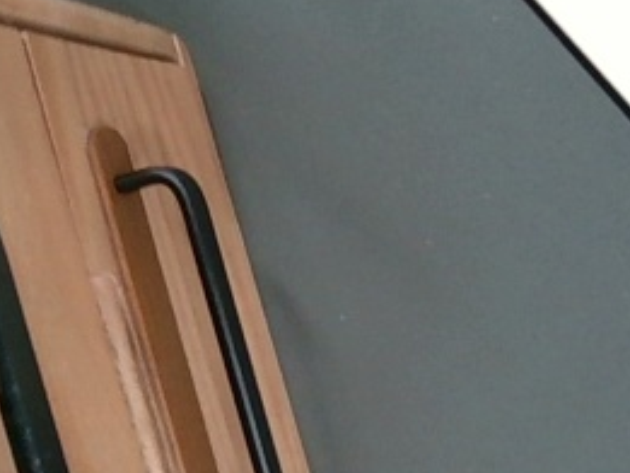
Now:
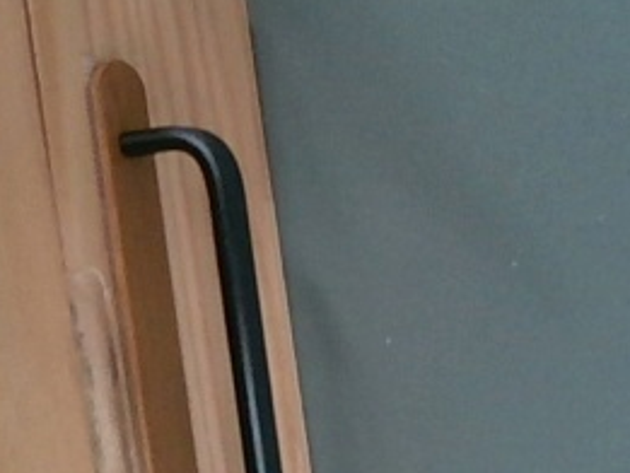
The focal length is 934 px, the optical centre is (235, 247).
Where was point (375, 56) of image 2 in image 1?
[298, 99]
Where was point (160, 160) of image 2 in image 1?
[144, 194]
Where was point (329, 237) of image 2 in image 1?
[284, 243]
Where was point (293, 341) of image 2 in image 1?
[268, 330]
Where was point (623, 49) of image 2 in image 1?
[481, 68]
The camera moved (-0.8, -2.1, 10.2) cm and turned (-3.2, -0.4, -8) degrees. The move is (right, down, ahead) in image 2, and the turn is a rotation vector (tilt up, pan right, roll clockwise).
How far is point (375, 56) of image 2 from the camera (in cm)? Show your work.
Same point in image 1: (298, 99)
Lens distortion: small
Without the rotation = (298, 99) rotated by (3.2, 0.4, 8) degrees = (329, 56)
Parallax in x = 329 − 375 = -46 px
Pixels from centre = 329 − 235 = 94 px
Depth = (focal length × move right − pixels from centre × move ahead) / parallax = (934 × (-0.8) − 94 × 10.2) / (-46) = (-747.2 − 958.8) / (-46) = -1706 / (-46) = 37.1 cm
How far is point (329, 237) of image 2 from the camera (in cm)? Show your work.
Same point in image 1: (284, 243)
Lens distortion: small
Without the rotation = (284, 243) rotated by (3.2, 0.4, 8) degrees = (294, 198)
Parallax in y = 198 − 237 = -39 px
Pixels from centre = 198 − 247 = -49 px
Depth = (focal length × move down − pixels from centre × move ahead) / parallax = (934 × (-2.1) − (-49) × 10.2) / (-39) = (-1961.4 − (-499.8)) / (-39) = -1461.6 / (-39) = 37.5 cm
